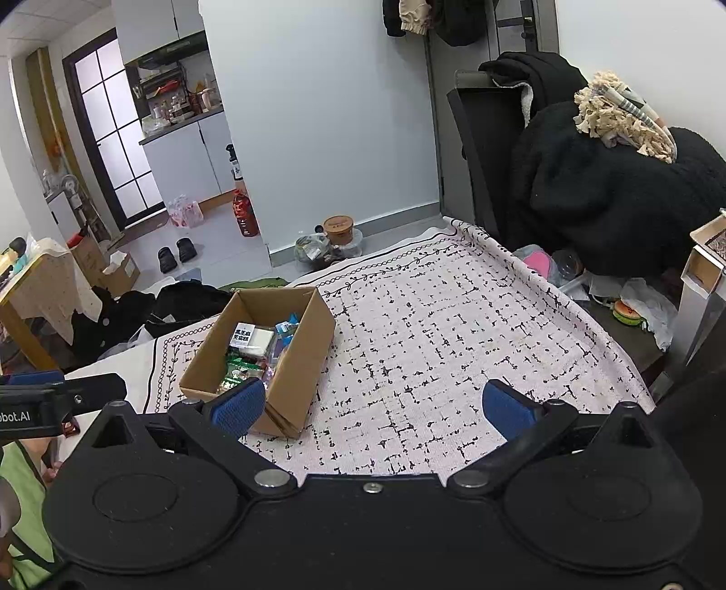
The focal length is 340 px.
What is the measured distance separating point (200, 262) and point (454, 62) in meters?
1.70

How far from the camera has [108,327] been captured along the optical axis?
4.003 feet

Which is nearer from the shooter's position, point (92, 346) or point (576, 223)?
point (576, 223)

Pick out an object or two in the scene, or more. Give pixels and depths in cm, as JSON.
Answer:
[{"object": "box", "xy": [299, 363], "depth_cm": 42.4}]

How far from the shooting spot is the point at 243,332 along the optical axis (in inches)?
19.75

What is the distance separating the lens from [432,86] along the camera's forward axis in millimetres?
1361

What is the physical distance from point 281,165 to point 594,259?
4.343 ft

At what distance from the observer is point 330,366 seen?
506 mm

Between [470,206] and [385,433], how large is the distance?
1.32 m

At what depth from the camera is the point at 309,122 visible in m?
1.32

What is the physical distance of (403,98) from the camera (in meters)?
1.37

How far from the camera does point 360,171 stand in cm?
153.2

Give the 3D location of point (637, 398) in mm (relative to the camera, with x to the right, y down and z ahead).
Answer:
(326, 123, 310)

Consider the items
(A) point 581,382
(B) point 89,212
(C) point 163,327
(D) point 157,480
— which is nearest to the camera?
(D) point 157,480

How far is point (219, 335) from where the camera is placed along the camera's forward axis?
48.4 centimetres

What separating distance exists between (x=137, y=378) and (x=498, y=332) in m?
0.67

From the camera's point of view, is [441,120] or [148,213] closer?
[441,120]

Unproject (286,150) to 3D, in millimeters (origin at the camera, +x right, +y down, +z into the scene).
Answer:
(-386, -653, 1368)
